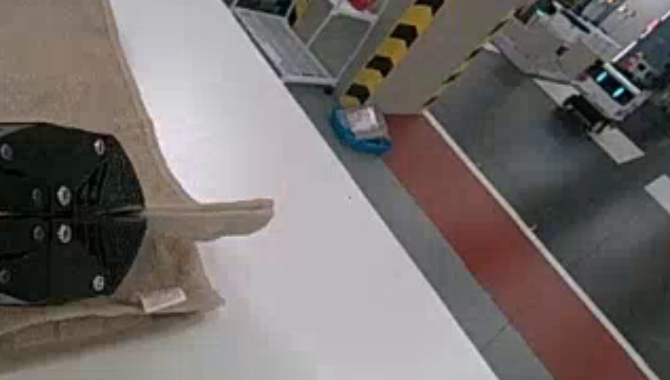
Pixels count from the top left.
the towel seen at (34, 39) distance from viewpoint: 37 cm
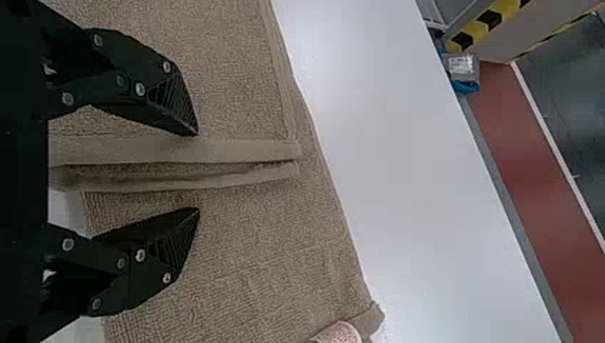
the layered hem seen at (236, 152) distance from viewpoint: 22 cm
